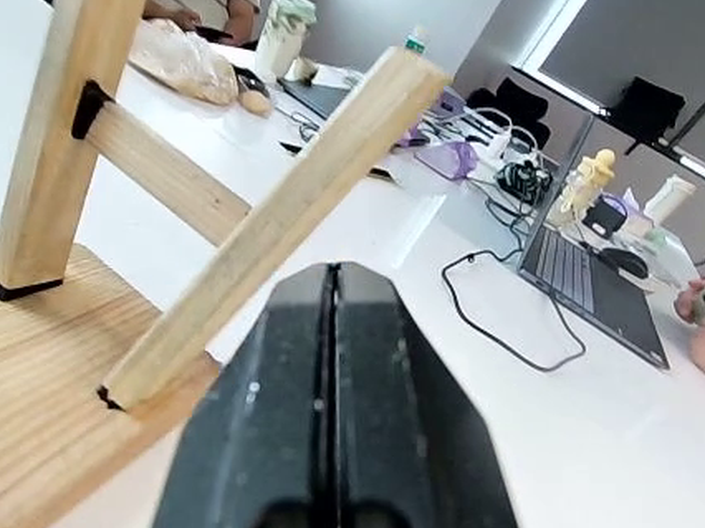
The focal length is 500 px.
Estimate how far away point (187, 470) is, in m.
0.061
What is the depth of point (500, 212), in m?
0.844
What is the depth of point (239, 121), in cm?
65.8
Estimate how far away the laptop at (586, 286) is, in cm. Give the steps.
Real size ≈ 21.0 cm
Opposite edges: (527, 247), (656, 331)
Size in the image = √((656 - 527)² + (331 - 247)²) = 154 px
Depth = focal length · real size / size in the image = 500 · 21.0 / 154 = 68.2 cm
